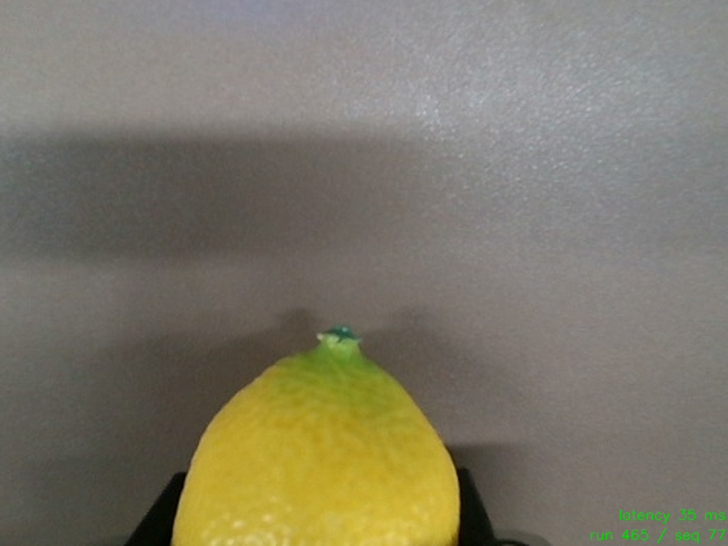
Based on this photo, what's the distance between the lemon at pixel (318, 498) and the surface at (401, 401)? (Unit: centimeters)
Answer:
around 3.1 cm
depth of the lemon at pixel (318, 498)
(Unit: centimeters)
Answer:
around 10.4 cm
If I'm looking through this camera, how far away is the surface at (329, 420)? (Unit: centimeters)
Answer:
around 11.6 cm
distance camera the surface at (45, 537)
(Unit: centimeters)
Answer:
around 16.6 cm
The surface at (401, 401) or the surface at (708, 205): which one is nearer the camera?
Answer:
the surface at (401, 401)
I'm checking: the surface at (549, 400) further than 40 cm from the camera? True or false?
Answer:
false
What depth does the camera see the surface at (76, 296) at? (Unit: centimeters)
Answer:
around 15.3 cm
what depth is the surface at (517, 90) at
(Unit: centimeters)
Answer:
around 14.6 cm
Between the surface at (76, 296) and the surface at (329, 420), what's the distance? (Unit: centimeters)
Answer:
around 8.0 cm
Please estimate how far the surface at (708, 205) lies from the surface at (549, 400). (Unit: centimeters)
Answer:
around 6.5 cm
